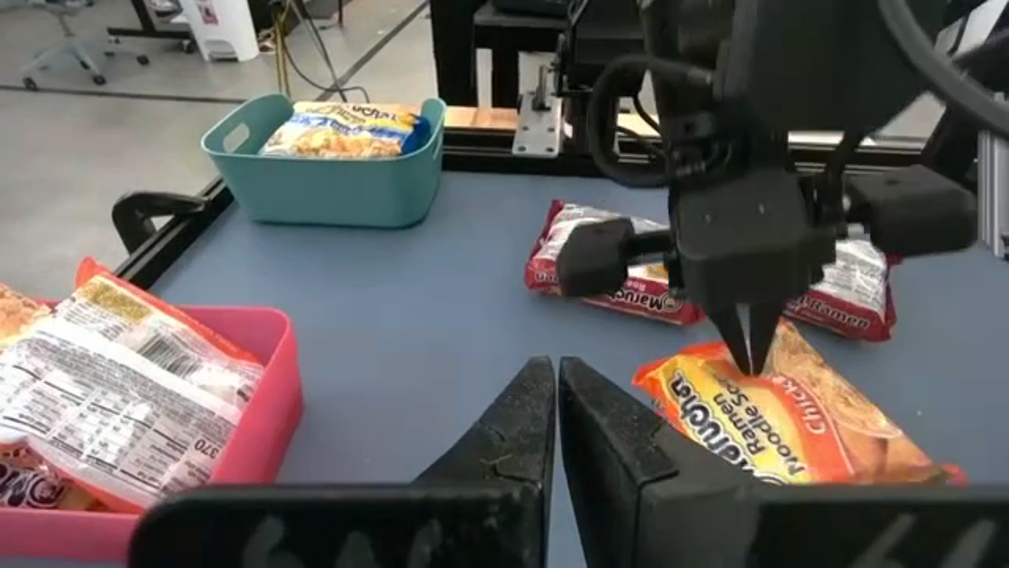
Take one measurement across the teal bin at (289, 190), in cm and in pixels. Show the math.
True span ≈ 19.1 cm
Opposite edges: (211, 158), (440, 164)
Apparent span = sqrt((440 - 211)^2 + (164 - 158)^2) = 229 px
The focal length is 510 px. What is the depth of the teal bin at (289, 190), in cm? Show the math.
Distance = focal length * true span / apparent span = 510 * 19.1 / 229 = 42.5 cm
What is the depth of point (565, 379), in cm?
9.2
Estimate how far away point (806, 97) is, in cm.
15.3
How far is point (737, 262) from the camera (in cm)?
19.4
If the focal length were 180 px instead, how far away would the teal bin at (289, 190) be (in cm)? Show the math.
Distance = focal length * true span / apparent span = 180 * 19.1 / 229 = 15.0 cm
